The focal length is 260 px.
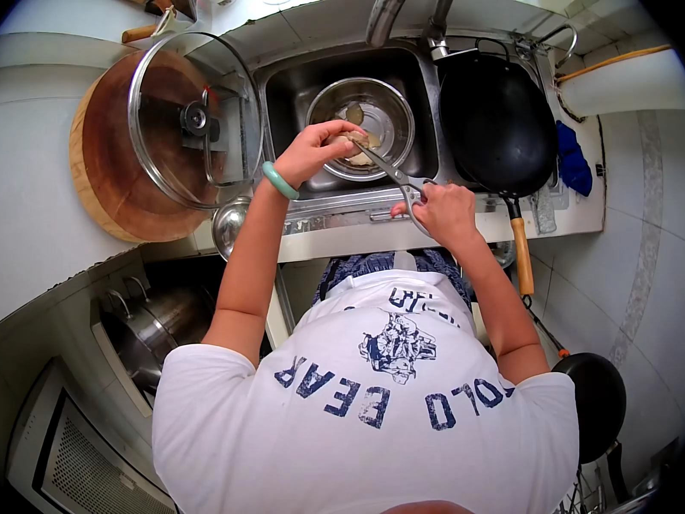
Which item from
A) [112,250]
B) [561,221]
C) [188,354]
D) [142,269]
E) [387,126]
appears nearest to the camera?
[188,354]

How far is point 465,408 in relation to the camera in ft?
0.606

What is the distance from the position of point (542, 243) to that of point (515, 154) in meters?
0.575

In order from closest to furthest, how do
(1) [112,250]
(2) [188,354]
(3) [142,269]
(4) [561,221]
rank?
1. (2) [188,354]
2. (1) [112,250]
3. (4) [561,221]
4. (3) [142,269]

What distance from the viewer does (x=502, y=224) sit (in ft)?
1.733

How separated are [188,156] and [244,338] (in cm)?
35.7

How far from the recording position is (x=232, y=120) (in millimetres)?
521

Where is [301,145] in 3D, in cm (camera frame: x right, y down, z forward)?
(-5.2, -14.3, 31.1)

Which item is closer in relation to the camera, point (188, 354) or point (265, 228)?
point (188, 354)

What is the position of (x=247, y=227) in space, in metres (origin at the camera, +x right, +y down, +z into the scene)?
(-0.128, -0.040, 0.336)

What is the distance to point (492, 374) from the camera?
218mm

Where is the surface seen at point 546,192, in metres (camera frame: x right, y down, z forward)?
(0.496, -0.153, 0.479)

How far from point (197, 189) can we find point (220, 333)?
0.293 meters

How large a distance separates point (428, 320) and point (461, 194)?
18.9 cm

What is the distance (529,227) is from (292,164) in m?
0.570

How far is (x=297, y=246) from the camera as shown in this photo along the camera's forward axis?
0.612 m

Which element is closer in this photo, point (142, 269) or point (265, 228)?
point (265, 228)

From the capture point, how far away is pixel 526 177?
0.473 metres

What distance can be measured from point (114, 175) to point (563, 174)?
917 mm

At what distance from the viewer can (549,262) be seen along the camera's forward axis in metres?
0.837

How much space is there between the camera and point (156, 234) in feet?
1.182

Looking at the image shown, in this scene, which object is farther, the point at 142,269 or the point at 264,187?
the point at 142,269

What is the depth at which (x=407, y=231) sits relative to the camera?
0.588 metres
